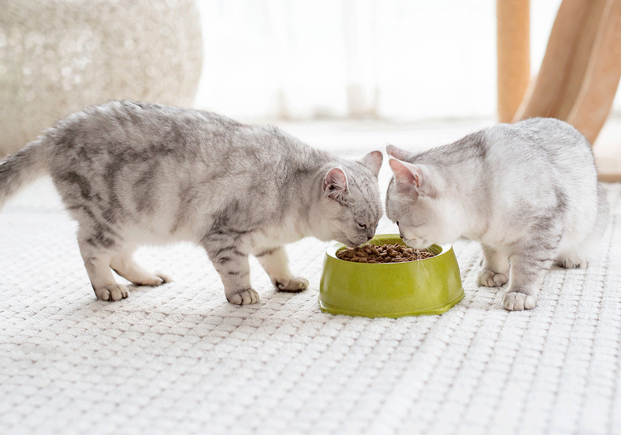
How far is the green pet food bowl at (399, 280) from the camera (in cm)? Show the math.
Endpoints: (320, 280), (461, 282)
True size ~ 15.8 cm
Apparent size = sqrt((461 - 320)**2 + (282 - 280)**2) = 141 px
Focal length ~ 1260 px
Distance from the camera = focal length * true size / apparent size = 1260 * 15.8 / 141 = 141.2 cm
